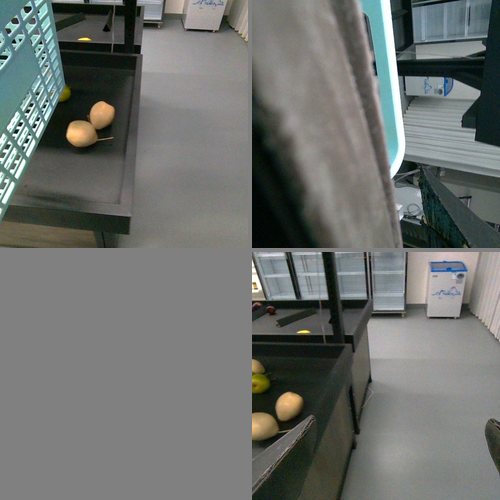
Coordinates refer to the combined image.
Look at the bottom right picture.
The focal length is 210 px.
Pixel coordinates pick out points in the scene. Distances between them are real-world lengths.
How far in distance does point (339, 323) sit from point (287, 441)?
96.2 cm

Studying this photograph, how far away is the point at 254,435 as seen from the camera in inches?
23.46

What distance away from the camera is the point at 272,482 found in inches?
2.64

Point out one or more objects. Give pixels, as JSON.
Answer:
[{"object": "small yellow fruit", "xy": [304, 331]}]

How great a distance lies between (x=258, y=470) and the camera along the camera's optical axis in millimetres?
66

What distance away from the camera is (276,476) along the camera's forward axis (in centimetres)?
6.9

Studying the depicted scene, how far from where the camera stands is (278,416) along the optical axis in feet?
2.247

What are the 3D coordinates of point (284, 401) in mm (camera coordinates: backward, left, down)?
(-688, 302, 83)

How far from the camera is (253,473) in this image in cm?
6.5

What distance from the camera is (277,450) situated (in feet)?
0.244

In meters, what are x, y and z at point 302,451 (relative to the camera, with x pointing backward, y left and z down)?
(-0.085, 0.030, 0.031)

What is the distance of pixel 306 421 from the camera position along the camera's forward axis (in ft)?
0.305
